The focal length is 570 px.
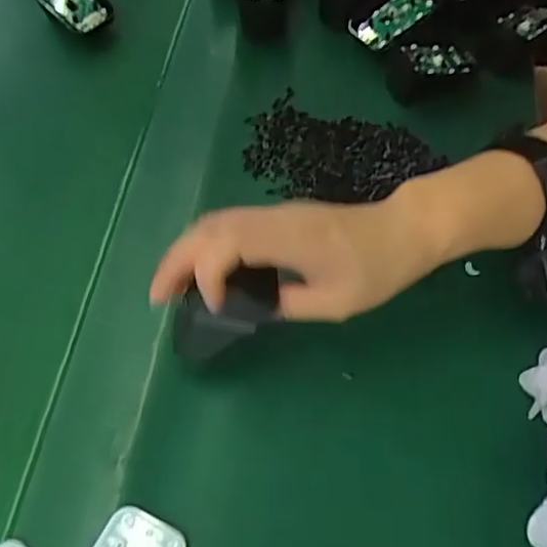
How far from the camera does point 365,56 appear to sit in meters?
0.439

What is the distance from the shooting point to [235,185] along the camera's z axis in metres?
0.407

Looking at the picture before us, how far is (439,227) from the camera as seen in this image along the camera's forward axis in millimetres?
306

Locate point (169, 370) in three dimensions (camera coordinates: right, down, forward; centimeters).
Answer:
(-5.9, 5.5, 33.0)

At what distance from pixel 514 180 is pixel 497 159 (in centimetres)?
2.0

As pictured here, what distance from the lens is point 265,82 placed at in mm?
440

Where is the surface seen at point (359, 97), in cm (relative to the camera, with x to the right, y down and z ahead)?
(6.6, -13.6, 43.6)

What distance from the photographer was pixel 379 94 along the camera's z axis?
17.06 inches

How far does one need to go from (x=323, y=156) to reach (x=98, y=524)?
0.272 metres

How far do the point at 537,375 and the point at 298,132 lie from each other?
0.741 ft

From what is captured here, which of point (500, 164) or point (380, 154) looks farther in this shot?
point (380, 154)

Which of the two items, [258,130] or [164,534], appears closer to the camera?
[164,534]

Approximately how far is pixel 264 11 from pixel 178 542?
1.210 feet

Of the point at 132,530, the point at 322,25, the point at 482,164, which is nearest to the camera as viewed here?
the point at 132,530

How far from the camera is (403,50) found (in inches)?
16.47

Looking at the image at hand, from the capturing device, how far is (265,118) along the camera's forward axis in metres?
0.427

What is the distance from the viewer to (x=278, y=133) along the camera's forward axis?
419mm

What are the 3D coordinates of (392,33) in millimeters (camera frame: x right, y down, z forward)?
(95, -191, 446)

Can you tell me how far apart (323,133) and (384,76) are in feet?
0.218

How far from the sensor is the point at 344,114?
1.432 feet

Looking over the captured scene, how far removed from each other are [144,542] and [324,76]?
0.335 meters

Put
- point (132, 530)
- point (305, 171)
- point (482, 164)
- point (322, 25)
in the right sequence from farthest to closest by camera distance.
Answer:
point (322, 25), point (305, 171), point (482, 164), point (132, 530)
